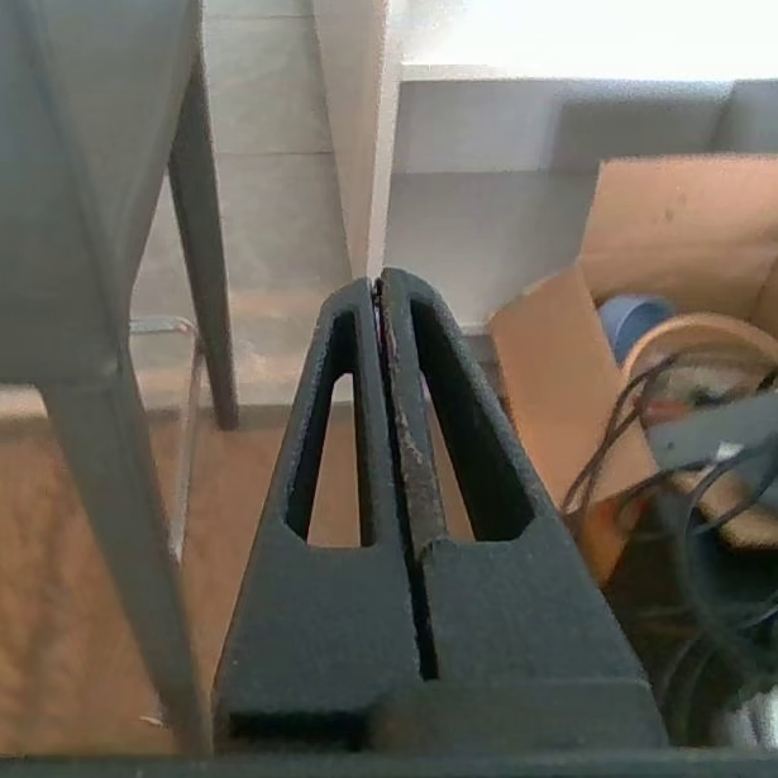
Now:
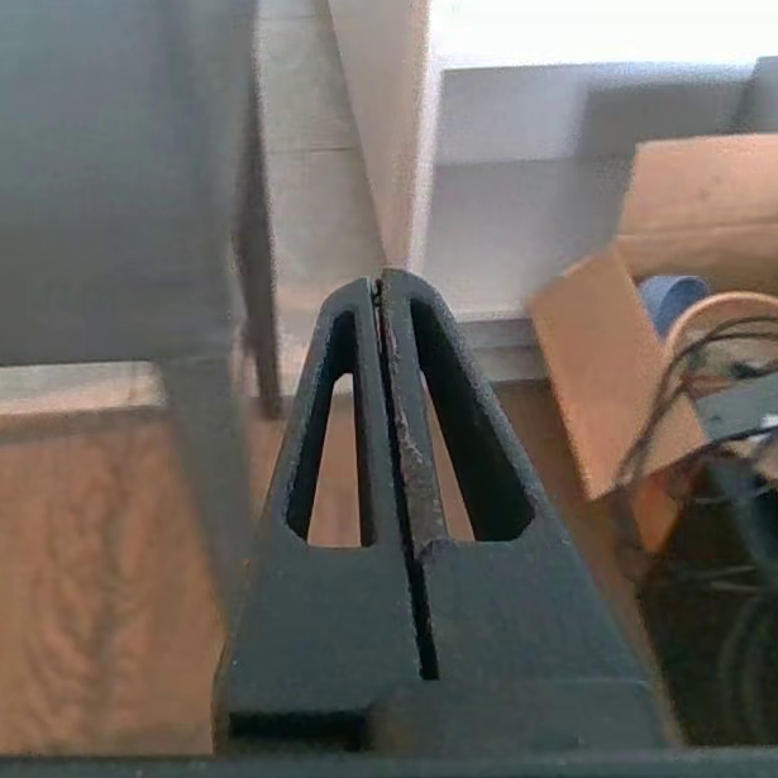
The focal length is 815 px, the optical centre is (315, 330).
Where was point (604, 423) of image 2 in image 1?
[558, 446]
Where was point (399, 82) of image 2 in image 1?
[362, 91]
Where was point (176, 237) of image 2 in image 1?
[51, 259]
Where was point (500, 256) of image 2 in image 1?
[465, 270]
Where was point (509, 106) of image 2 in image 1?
[482, 118]
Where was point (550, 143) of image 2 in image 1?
[521, 155]
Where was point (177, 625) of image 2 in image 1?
[114, 640]
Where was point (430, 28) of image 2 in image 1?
[386, 35]
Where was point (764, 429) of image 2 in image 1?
[715, 461]
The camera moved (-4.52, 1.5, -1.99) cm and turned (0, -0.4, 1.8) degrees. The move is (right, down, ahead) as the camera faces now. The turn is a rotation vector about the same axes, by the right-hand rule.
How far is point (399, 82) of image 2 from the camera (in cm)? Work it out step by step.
In image 1: (362, 91)
Lens distortion: small
Corrected for the turn = (362, 91) rotated by (0, 0.4, -1.8) degrees = (360, 89)
Parallax in x = 360 - 399 = -39 px
Pixels from centre = 360 - 315 = 45 px
Depth = (focal length * move right - pixels from centre * move ahead) / parallax = (815 * (-4.52) - 45 * (-1.99)) / (-39) = (-3683.8 - (-89.55)) / (-39) = -3594.25 / (-39) = 92.2 cm
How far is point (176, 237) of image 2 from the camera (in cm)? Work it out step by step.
In image 1: (51, 259)
Lens distortion: small
Corrected for the turn = (51, 259) rotated by (0, 0.4, -1.8) degrees = (55, 267)
Parallax in x = 55 - 176 = -121 px
Pixels from centre = 55 - 315 = -260 px
Depth = (focal length * move right - pixels from centre * move ahead) / parallax = (815 * (-4.52) - (-260) * (-1.99)) / (-121) = (-3683.8 - 517.4) / (-121) = -4201.2 / (-121) = 34.7 cm
